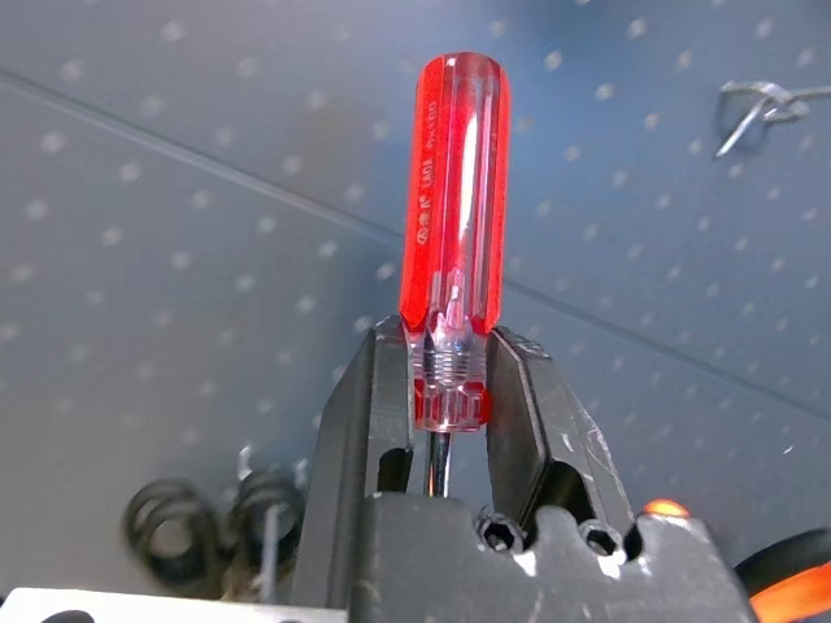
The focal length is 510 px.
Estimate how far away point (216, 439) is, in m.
0.219
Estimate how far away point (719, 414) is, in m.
0.266
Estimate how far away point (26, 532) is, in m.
0.219
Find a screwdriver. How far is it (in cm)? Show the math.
Pixel: (455, 234)
Endpoints: (403, 272), (501, 277)
Size in pixels = √((501 − 403)² + (277 − 272)²) = 98 px
True size ≈ 2.4 cm
Distance = focal length × true size ÷ size in pixels = 510 × 2.4 ÷ 98 = 12.5 cm
